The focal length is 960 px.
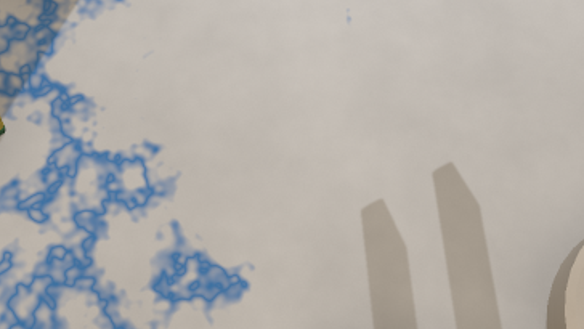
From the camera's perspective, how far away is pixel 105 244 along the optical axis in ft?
1.732

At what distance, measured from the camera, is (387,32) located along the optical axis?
0.594 meters

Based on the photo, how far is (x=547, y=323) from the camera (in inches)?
20.94

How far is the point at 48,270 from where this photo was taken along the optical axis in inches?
20.45
